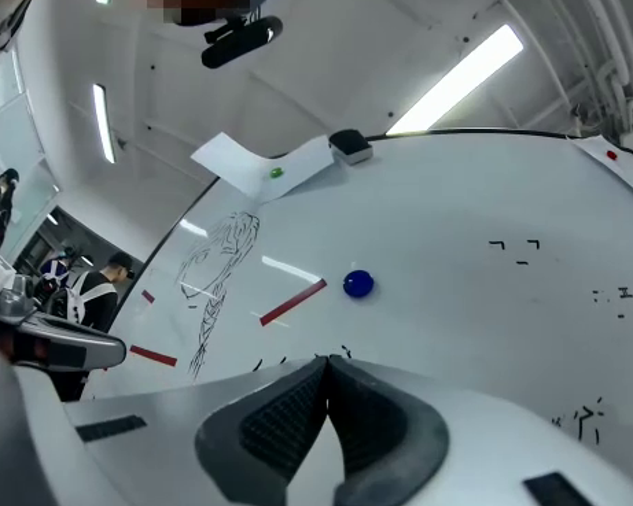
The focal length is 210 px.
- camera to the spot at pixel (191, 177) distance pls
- 275.9 cm
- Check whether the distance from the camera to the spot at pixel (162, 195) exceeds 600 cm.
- No
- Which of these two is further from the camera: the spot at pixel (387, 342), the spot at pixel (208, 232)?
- The spot at pixel (208, 232)
